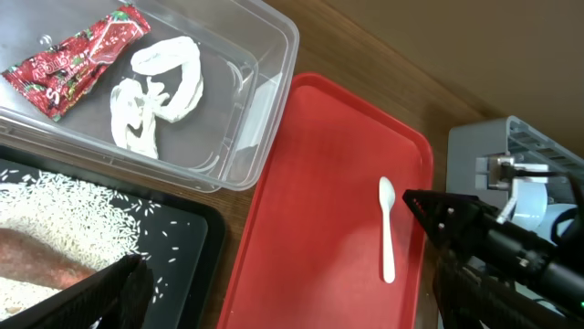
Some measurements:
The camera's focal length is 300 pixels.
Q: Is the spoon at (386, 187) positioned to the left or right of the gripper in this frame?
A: right
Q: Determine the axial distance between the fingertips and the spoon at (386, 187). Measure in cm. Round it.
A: about 33 centimetres
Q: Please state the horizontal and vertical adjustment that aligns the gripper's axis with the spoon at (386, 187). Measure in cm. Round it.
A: right: 15 centimetres, then down: 16 centimetres
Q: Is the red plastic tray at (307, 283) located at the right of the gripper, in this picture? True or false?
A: true
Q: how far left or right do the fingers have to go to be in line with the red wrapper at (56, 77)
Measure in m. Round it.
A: left: 0.22 metres
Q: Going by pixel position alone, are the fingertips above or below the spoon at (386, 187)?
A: below
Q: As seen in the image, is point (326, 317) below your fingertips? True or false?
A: true
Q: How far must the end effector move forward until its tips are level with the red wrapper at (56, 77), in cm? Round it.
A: about 21 centimetres
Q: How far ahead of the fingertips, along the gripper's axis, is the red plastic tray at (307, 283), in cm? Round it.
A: about 20 centimetres
